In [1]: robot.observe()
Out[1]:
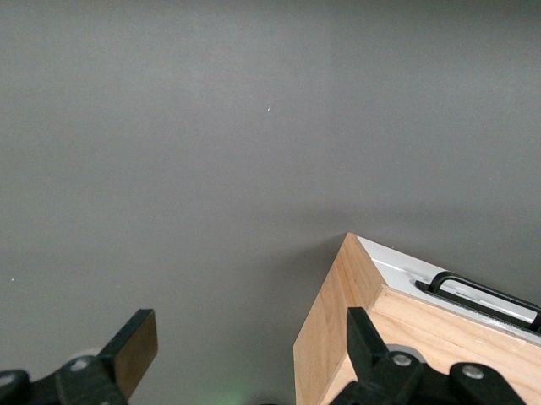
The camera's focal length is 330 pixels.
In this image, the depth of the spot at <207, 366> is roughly 26 in.
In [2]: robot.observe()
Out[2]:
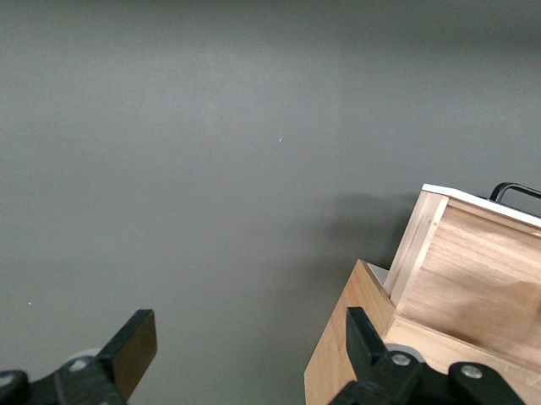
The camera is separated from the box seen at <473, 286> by 18 in.
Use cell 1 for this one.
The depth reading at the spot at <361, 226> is 23 in.
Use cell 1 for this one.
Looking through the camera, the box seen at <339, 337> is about 17 in away.
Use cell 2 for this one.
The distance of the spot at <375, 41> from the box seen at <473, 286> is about 16 in.
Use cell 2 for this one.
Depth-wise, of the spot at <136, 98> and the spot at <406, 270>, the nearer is the spot at <406, 270>.
